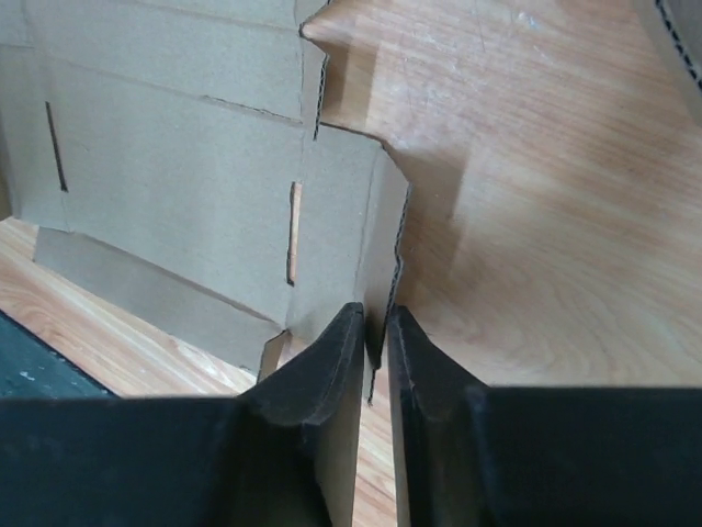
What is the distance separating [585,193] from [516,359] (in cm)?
5.5

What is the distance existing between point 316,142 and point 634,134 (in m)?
0.09

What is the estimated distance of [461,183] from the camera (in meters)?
0.13

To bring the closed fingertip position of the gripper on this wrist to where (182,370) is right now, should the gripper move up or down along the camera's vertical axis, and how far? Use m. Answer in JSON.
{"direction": "down", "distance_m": 0.036}

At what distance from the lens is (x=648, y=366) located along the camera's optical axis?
0.12 metres

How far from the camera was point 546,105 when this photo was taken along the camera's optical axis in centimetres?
11.0

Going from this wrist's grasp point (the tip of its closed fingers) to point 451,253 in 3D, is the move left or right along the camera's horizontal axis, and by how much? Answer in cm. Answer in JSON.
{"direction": "right", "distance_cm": 2.7}

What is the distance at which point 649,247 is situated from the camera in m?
0.11

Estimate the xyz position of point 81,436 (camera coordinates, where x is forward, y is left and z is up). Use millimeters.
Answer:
(34, 19, -12)

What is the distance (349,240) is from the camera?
153 mm

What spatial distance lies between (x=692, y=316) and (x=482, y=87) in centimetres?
7.7

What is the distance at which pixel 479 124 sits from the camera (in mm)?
119

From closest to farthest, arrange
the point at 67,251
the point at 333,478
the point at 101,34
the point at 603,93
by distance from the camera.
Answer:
the point at 333,478 < the point at 603,93 < the point at 101,34 < the point at 67,251

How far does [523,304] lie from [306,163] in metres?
0.08

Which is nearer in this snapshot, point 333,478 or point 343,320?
point 333,478

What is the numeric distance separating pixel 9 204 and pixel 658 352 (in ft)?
0.91

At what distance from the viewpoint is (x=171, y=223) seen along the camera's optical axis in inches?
7.54

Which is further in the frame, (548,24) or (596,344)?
(596,344)

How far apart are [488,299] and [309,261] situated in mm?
62

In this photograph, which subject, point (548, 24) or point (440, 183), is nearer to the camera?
point (548, 24)

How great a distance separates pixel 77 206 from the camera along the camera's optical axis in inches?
8.54

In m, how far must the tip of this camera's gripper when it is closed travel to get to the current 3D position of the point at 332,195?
0.04

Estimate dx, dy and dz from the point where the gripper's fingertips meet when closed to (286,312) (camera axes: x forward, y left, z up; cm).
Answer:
(3.1, 2.6, -0.1)

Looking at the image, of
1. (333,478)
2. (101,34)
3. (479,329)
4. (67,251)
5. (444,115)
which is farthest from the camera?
(67,251)

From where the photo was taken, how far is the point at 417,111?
126 millimetres

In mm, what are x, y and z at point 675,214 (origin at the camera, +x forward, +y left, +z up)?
(105, -76, 11)

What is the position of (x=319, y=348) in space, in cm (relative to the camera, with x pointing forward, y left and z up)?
(10.6, 0.7, -1.9)
